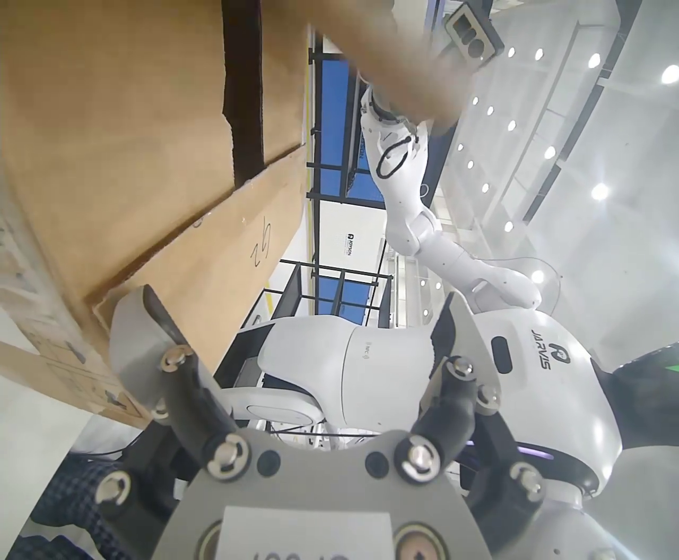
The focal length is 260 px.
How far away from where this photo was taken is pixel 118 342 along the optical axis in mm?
79

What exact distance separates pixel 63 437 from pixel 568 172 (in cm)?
513.8

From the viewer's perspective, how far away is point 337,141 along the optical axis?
2758 millimetres

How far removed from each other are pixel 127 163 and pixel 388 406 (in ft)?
1.559

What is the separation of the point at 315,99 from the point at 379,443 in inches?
129.76

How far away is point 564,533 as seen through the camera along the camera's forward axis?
0.831ft

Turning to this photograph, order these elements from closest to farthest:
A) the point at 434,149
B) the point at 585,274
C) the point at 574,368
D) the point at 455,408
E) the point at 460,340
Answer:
1. the point at 455,408
2. the point at 460,340
3. the point at 574,368
4. the point at 434,149
5. the point at 585,274

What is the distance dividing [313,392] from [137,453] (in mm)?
442

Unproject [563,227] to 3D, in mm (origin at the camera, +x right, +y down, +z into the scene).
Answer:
(3440, -830, 3476)

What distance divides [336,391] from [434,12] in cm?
304.0

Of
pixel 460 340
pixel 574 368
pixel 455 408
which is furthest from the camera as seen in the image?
pixel 574 368

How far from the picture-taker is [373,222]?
10.752ft

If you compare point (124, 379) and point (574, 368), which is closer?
point (124, 379)

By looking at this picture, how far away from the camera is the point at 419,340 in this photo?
0.489 meters

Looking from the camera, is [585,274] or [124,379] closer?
[124,379]

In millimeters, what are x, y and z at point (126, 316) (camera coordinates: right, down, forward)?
(-67, 11, 83)

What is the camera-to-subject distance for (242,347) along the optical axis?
2.188 ft

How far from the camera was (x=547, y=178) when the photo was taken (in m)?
3.630

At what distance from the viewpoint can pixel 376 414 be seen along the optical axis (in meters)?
0.454

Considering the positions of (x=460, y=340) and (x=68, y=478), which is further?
(x=68, y=478)

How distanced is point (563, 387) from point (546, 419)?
52 millimetres

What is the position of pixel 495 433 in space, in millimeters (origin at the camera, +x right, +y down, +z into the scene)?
(51, 45, 73)

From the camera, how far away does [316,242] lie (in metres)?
3.560
